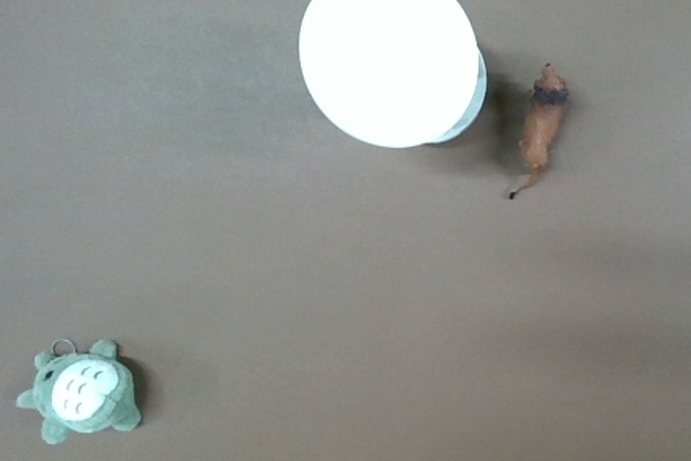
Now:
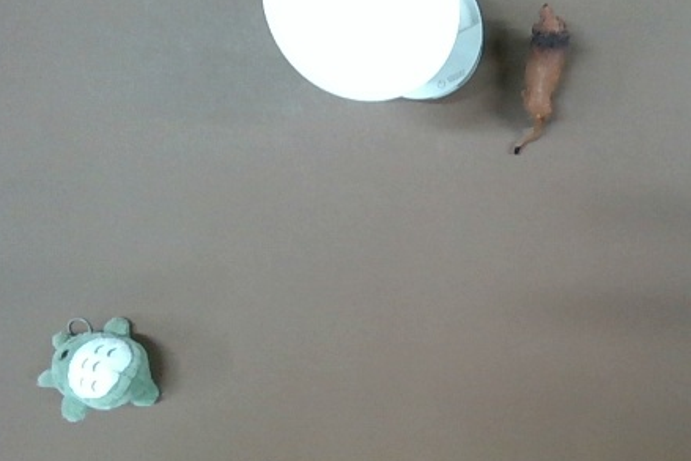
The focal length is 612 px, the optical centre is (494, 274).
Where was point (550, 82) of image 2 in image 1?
[547, 134]
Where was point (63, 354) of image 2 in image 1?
[47, 375]
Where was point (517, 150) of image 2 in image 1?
[511, 195]
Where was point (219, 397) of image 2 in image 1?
[203, 423]
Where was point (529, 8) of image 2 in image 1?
[530, 65]
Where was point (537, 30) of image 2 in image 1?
[539, 87]
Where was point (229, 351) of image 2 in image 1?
[216, 378]
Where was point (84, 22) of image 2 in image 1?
[99, 51]
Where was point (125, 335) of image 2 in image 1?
[111, 358]
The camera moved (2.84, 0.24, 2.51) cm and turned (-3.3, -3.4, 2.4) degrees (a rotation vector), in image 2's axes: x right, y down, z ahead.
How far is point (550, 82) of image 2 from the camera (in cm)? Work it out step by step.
Same point in image 1: (547, 134)
Lens distortion: small
Without the rotation = (547, 134) rotated by (3.3, 3.4, -2.4) degrees = (578, 92)
Parallax in x = 578 - 550 = 28 px
Pixels from centre = 578 - 494 = 84 px
Depth = (focal length × move right - pixels from centre × move ahead) / parallax = (612 × 2.84 - 84 × 2.51) / 28 = (1738.08 - 210.84) / 28 = 1527.24 / 28 = 54.5 cm
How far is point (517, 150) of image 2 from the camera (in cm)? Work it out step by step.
Same point in image 1: (511, 195)
Lens distortion: small
Without the rotation = (511, 195) rotated by (3.3, 3.4, -2.4) degrees = (544, 157)
Parallax in x = 544 - 517 = 27 px
Pixels from centre = 544 - 494 = 50 px
Depth = (focal length × move right - pixels from centre × move ahead) / parallax = (612 × 2.84 - 50 × 2.51) / 27 = (1738.08 - 125.5) / 27 = 1612.58 / 27 = 59.7 cm
